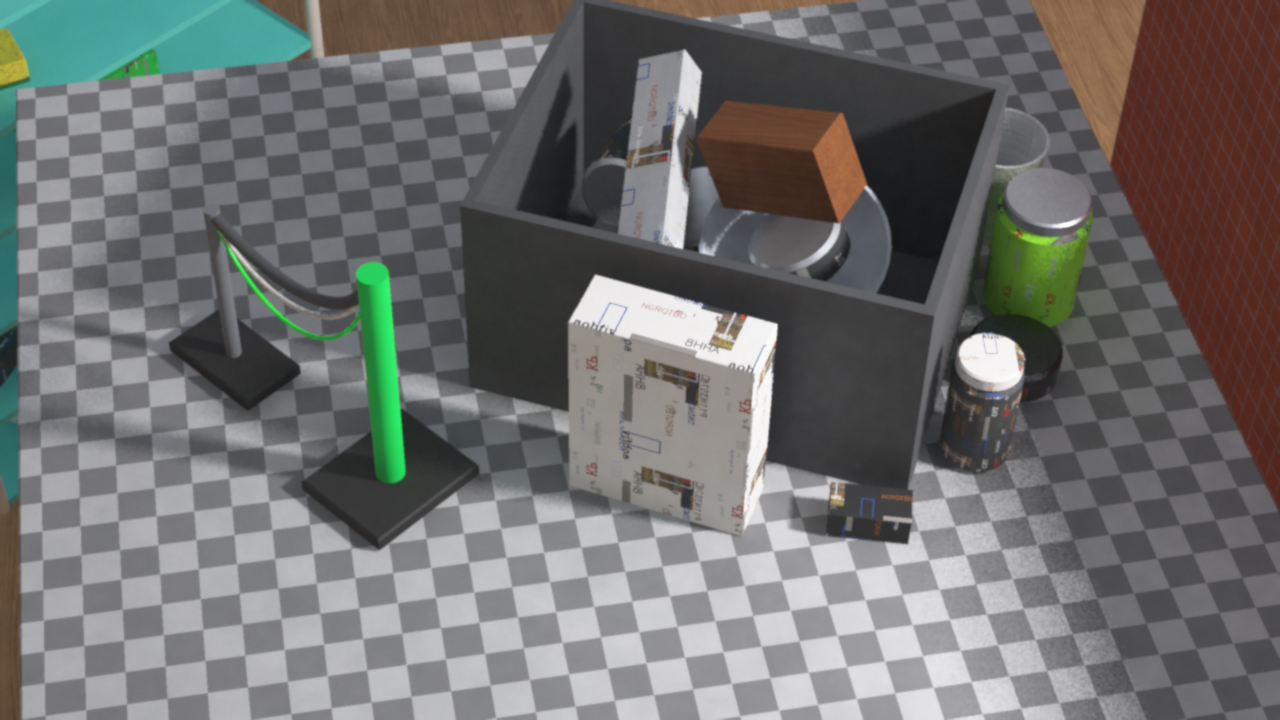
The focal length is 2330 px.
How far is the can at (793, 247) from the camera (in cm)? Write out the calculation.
True size ≈ 8.8 cm
Endpoints: (749, 243), (849, 253)
Apparent size = √((849 − 749)² + (253 − 243)²) = 100 px
Distance from the camera = focal length × true size / apparent size = 2330 × 8.8 / 100 = 205.0 cm
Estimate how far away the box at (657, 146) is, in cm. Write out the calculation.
True size ≈ 5.4 cm
Endpoints: (629, 143), (692, 150)
Apparent size = √((692 − 629)² + (150 − 143)²) = 63 px
Distance from the camera = focal length × true size / apparent size = 2330 × 5.4 / 63 = 199.7 cm
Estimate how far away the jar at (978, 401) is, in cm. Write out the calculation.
True size ≈ 6.0 cm
Endpoints: (947, 395), (1017, 409)
Apparent size = √((1017 − 947)² + (409 − 395)²) = 71 px
Distance from the camera = focal length × true size / apparent size = 2330 × 6.0 / 71 = 196.9 cm
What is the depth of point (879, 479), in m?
2.00
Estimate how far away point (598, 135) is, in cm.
222.4
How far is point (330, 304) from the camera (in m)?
1.89
